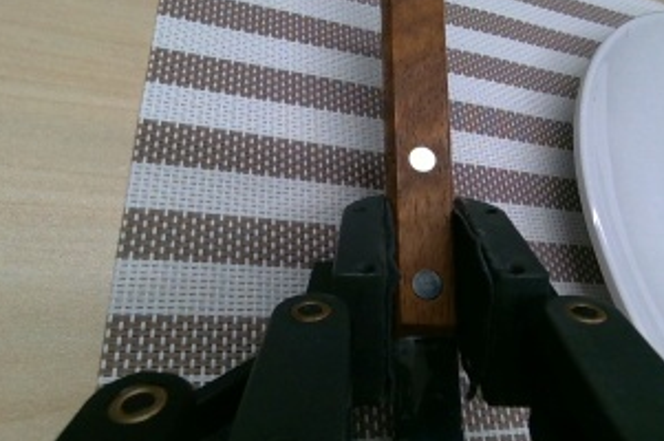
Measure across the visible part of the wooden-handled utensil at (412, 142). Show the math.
Physical span: about 1.3 cm
Opposite edges: (387, 143), (449, 141)
Apparent span = sqrt((449 - 387)^2 + (143 - 141)^2) = 62 px
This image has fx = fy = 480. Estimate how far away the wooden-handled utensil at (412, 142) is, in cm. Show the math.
Depth = focal length * physical span / apparent span = 480 * 1.3 / 62 = 10.1 cm
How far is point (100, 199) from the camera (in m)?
0.099
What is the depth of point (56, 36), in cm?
11.2
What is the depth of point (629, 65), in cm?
16.3
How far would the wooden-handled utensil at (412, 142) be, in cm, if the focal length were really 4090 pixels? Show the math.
Depth = focal length * physical span / apparent span = 4090 * 1.3 / 62 = 85.8 cm
